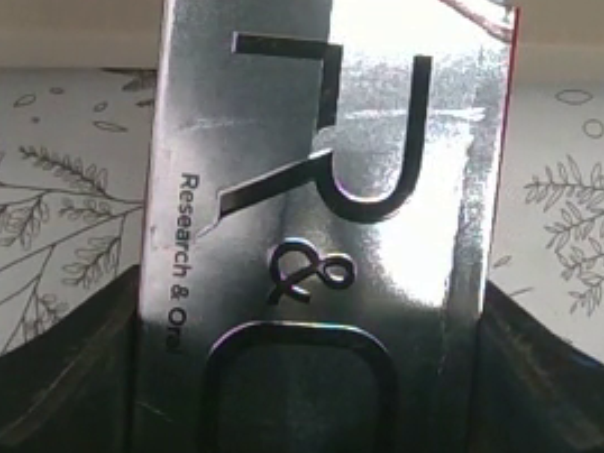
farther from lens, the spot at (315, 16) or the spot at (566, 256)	The spot at (566, 256).
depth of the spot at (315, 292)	119 mm.
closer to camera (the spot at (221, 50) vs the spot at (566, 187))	The spot at (221, 50).
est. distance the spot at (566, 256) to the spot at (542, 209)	15 mm.
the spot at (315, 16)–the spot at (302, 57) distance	6 mm.
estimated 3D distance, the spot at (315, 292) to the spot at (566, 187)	160 mm.
